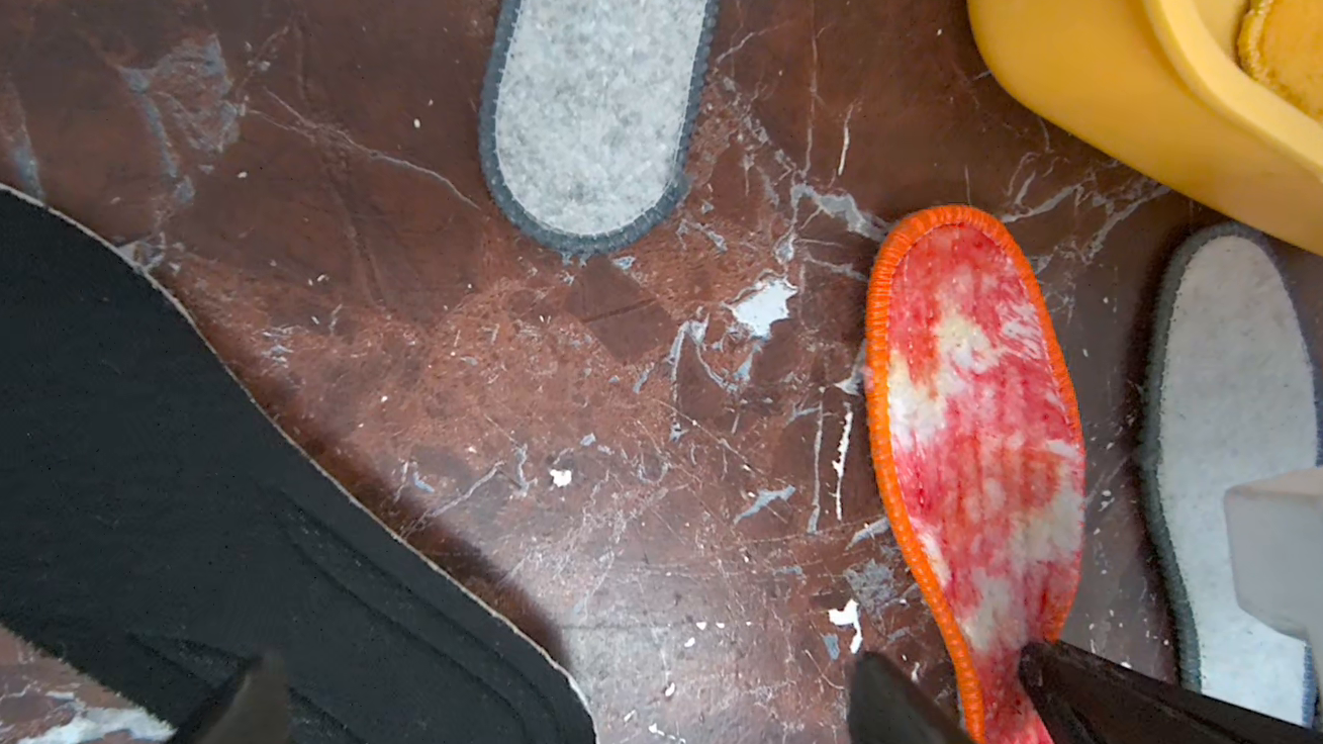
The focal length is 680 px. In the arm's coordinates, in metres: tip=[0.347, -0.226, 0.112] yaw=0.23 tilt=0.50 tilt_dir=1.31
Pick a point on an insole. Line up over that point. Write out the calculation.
Insole: pixel (20, 404)
Spot straight below the gripper: (484, 484)
Error right in the image: about -0.110 m
Error up in the image: about 0.027 m
Image right, in the arm's axes = (cos(yaw), sin(yaw)) = (cos(0.23), sin(0.23)) = (0.974, 0.228)
Image up, in the arm's axes = (-sin(yaw), cos(yaw)) = (-0.228, 0.974)
Move = error right * image right + error up * image up = -0.110 * (0.974, 0.228) + 0.027 * (-0.228, 0.974) = (-0.113, 0.001) m
Target = tip + move = (0.347, -0.226) + (-0.113, 0.001) = (0.234, -0.225) m
Length of the move = sqrt((-0.113)^2 + 0.001^2) = 0.113 m
Already lined up (within 0.02 m)? 0.113 >= 0.02, so no
